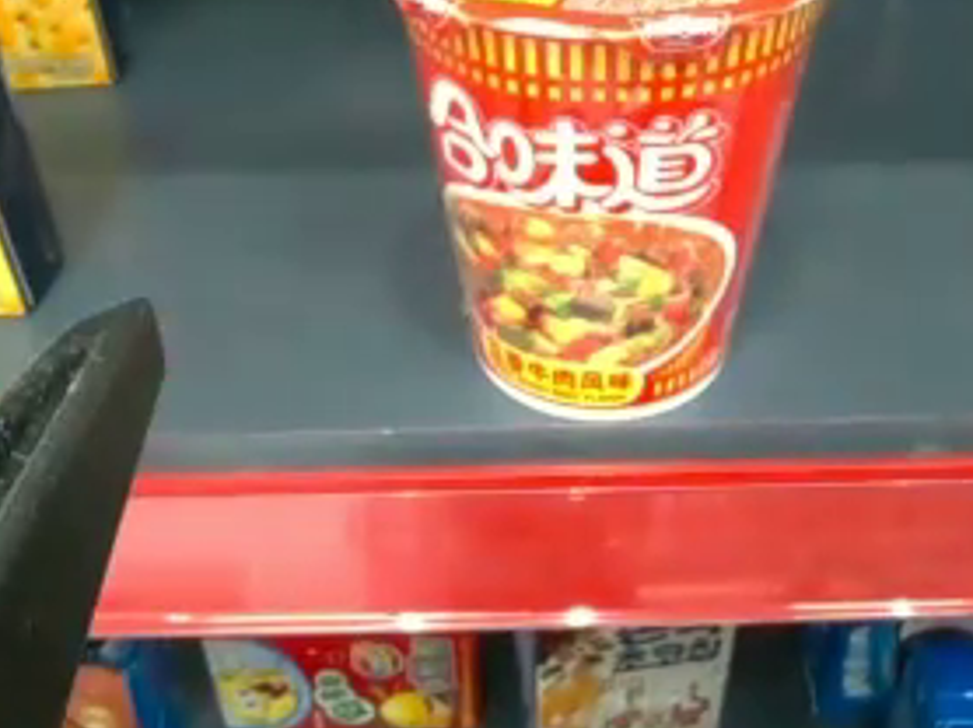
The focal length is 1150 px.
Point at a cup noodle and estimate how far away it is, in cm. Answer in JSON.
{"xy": [603, 134], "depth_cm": 20.4}
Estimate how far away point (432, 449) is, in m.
0.252
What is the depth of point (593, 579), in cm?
25.8
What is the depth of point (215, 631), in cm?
26.0
